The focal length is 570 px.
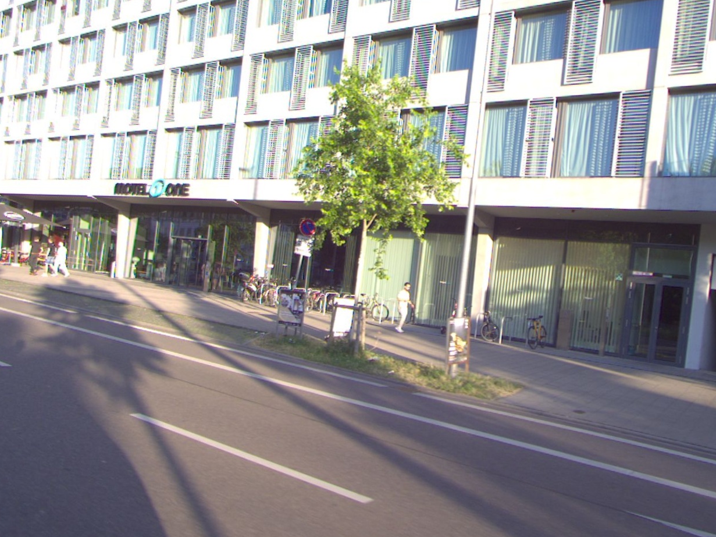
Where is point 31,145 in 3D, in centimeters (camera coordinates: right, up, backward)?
(-2048, 745, -3910)

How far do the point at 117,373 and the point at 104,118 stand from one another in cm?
2800

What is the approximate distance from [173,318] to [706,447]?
581 inches

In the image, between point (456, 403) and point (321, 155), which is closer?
point (456, 403)

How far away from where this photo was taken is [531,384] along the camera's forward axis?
11.5m

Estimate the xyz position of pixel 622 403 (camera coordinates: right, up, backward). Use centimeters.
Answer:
(499, -244, -1028)

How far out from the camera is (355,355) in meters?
12.5

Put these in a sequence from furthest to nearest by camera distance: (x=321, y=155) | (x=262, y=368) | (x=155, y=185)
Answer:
(x=155, y=185), (x=321, y=155), (x=262, y=368)

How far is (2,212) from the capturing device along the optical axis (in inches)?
1428

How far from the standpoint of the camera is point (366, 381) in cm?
1067

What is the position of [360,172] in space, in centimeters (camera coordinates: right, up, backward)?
(8, 192, -1214)

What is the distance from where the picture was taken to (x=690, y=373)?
49.5ft

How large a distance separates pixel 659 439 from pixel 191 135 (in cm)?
2542

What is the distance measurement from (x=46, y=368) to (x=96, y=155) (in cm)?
2757

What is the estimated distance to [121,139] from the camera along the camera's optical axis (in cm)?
3194

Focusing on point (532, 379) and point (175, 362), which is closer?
point (175, 362)

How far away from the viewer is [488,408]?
923 cm

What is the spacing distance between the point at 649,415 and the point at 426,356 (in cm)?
567

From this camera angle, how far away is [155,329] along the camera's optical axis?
50.4 ft

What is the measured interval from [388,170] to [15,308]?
1102 centimetres

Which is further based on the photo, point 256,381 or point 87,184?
point 87,184

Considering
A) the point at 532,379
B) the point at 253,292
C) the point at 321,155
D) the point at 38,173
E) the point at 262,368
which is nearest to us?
the point at 262,368

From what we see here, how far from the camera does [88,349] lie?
34.1ft
